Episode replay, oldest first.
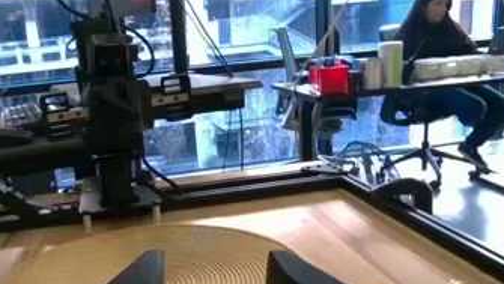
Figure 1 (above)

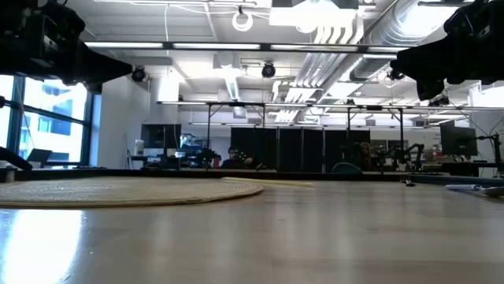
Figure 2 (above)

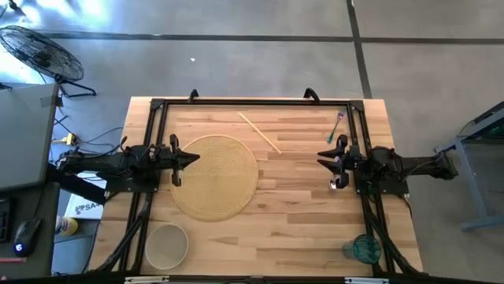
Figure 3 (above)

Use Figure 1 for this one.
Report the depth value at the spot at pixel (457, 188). 126.0 inches
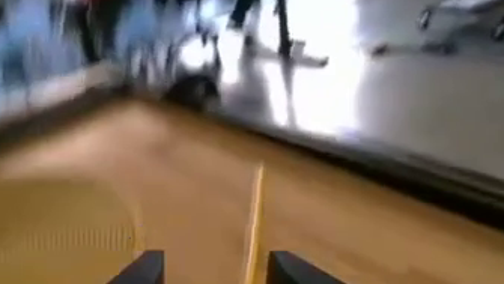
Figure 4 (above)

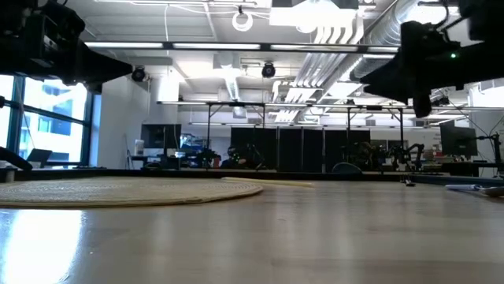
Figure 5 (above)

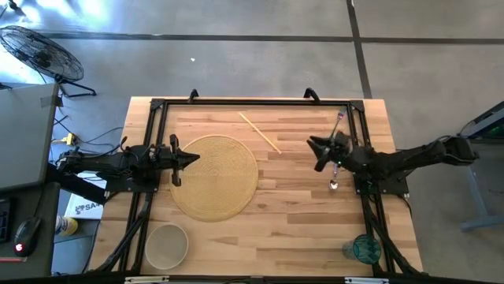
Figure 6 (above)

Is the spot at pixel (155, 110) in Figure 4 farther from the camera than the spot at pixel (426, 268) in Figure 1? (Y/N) Y
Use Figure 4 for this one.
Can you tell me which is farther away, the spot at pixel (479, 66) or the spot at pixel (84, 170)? the spot at pixel (479, 66)
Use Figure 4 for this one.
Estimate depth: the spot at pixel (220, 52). 138.2 inches
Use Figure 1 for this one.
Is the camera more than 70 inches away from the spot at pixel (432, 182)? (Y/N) Y
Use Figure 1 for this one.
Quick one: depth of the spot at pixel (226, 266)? 20.7 inches
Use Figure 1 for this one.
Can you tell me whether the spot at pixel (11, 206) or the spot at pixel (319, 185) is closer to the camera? the spot at pixel (11, 206)
